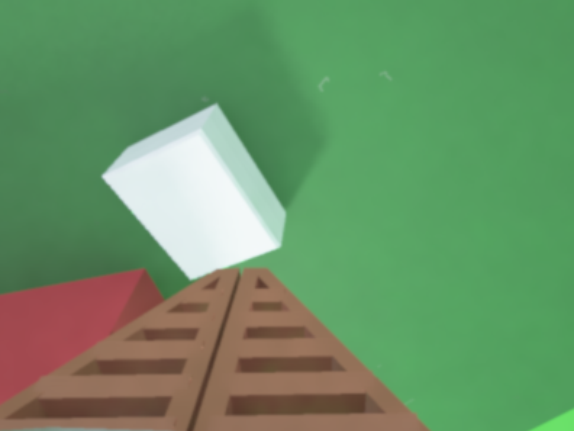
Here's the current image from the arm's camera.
camera proximity pixel x=496, y=324 vs pixel x=165, y=29: Pixel x=165, y=29.
pixel x=89, y=293 camera depth: 229mm.
pixel x=148, y=77 distance from pixel x=165, y=29: 21mm.
